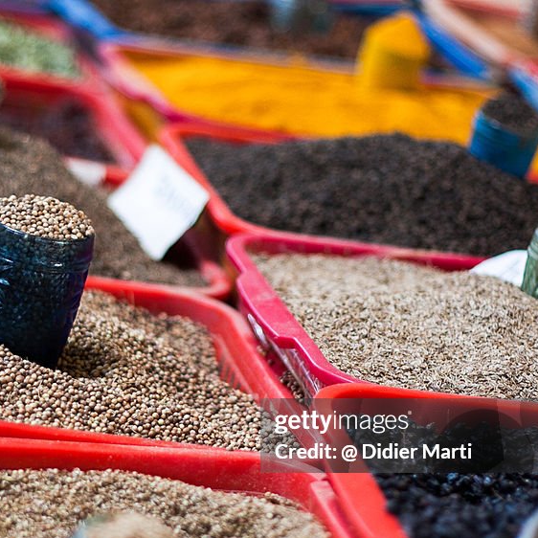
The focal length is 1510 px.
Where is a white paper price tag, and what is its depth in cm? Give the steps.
Location: (158, 202)
Endpoints: (153, 257), (163, 150)
Apparent size = √((163 − 153)² + (257 − 150)²) = 107 px
True size ≈ 7.2 cm
Depth = focal length × true size / apparent size = 1510 × 7.2 / 107 = 101.6 cm
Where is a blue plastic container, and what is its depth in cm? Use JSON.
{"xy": [27, 289], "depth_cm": 75.5}
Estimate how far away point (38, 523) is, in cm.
69.9
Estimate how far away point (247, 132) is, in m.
1.128
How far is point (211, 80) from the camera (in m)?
1.210
